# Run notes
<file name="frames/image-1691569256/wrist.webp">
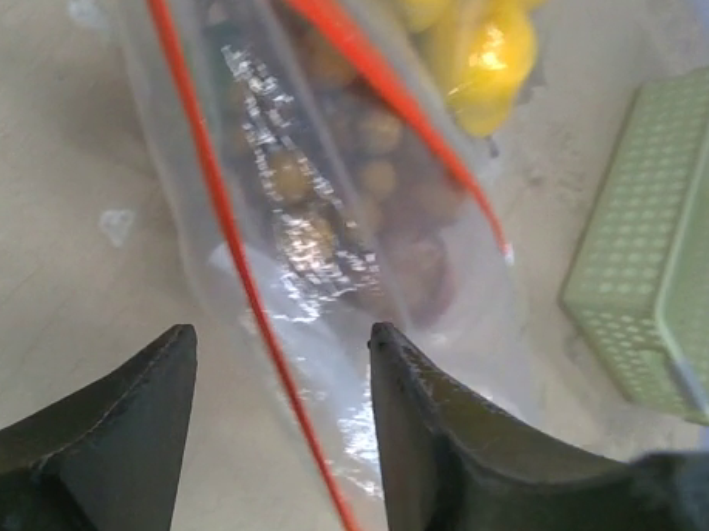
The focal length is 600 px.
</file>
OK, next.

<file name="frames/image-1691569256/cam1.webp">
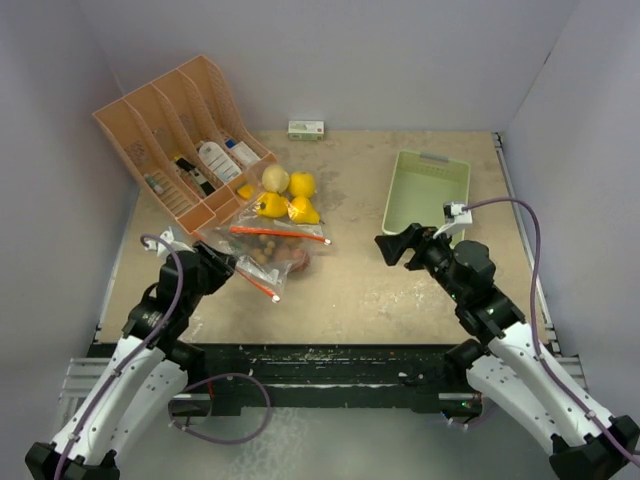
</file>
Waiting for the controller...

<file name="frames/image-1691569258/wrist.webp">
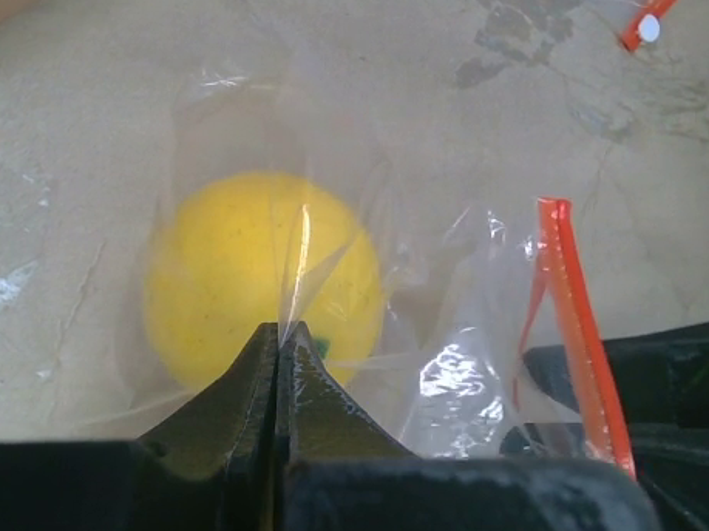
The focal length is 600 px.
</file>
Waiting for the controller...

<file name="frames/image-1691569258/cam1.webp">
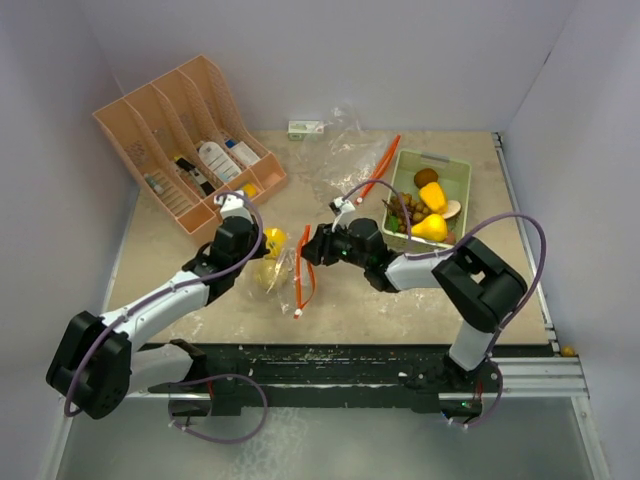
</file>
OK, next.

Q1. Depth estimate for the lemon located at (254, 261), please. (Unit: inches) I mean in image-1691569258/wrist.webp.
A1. 6.9

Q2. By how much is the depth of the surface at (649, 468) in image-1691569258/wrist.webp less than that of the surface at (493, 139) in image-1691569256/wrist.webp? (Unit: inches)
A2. 10.9

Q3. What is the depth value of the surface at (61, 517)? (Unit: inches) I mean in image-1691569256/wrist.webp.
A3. 2.6

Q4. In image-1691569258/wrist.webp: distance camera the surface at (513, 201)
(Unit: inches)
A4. 12.3

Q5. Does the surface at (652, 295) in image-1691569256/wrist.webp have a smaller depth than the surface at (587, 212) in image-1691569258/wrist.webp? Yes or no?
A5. no

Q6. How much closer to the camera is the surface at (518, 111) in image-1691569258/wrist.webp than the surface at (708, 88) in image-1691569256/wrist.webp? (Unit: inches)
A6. 9.1

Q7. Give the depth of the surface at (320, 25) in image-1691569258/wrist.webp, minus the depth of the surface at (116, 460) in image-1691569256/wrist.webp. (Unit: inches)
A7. 7.7

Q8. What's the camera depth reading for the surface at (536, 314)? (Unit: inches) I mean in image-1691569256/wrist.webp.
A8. 19.7

